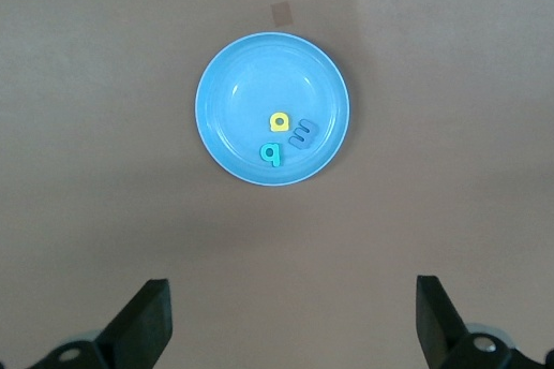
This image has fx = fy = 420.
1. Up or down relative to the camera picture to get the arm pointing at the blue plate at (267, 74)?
up
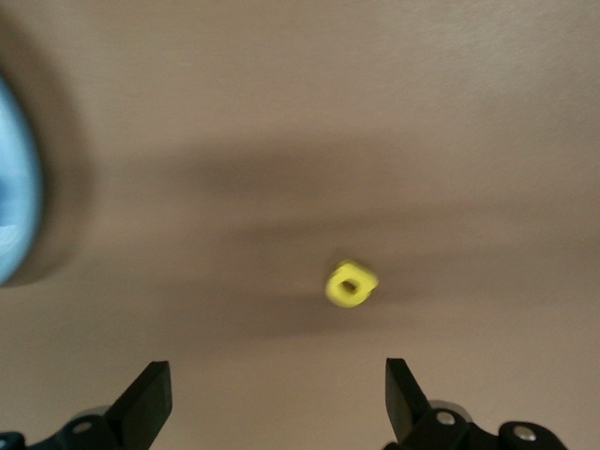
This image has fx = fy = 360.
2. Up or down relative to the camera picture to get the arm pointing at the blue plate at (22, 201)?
up
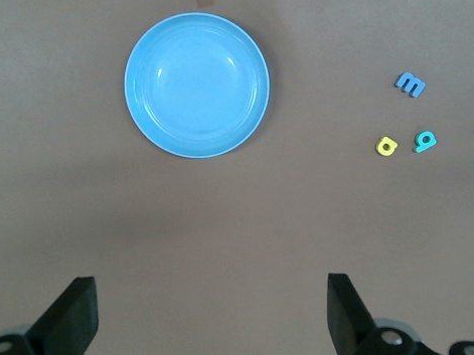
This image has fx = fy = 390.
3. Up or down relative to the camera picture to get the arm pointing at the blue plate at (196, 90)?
up
